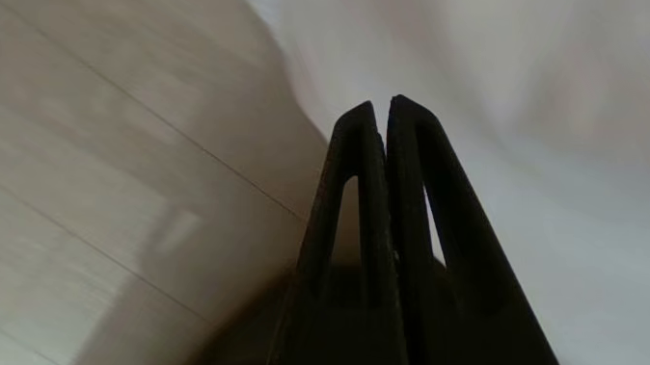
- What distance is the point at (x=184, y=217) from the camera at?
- 77.2 cm.
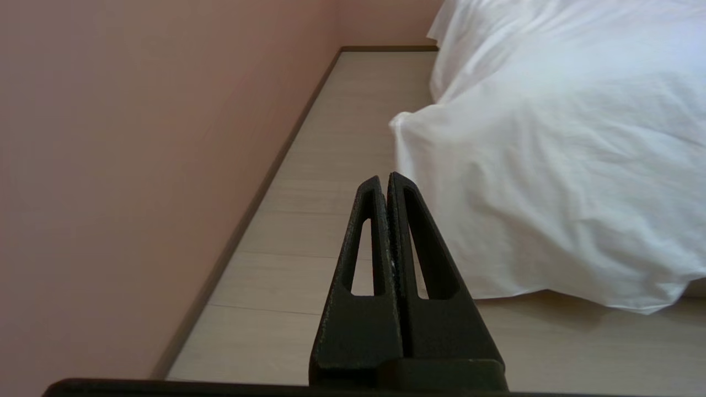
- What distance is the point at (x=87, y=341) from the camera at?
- 58.7 cm.
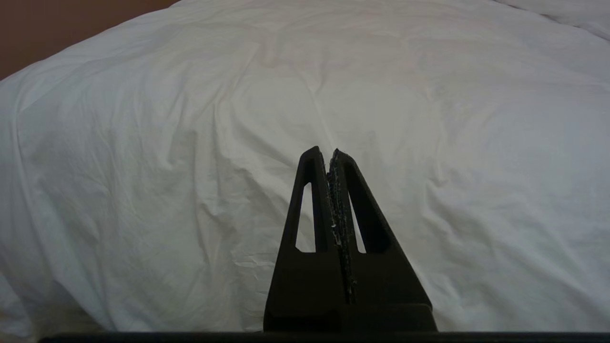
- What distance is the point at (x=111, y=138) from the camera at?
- 42.7 cm.
